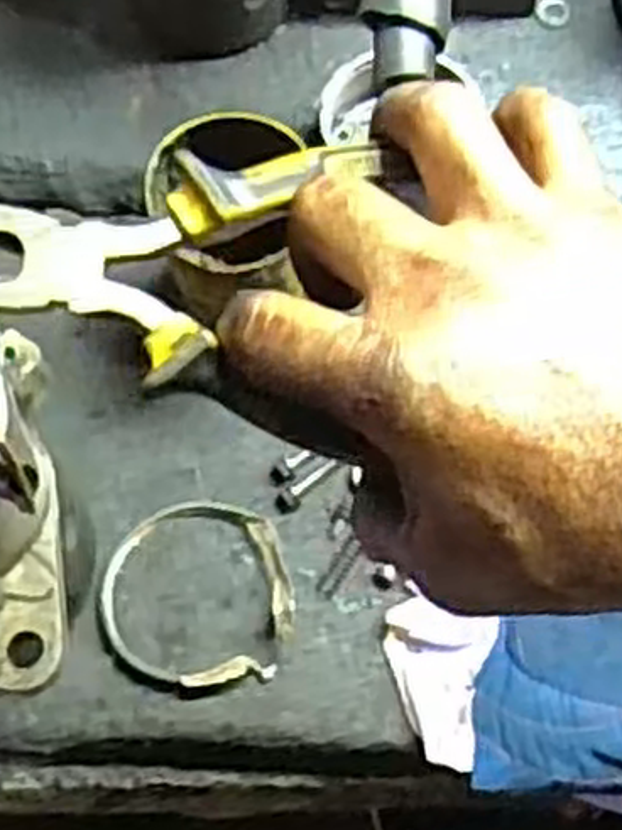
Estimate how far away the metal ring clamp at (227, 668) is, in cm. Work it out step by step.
Edges: (95, 602), (294, 600)
Physical span ≈ 9.3 cm
Span in pixels = √((294 − 95)² + (602 − 600)²) = 199 px
Focal length ≈ 1240 px
Depth = focal length × physical span ÷ span in pixels = 1240 × 9.3 ÷ 199 = 57.9 cm
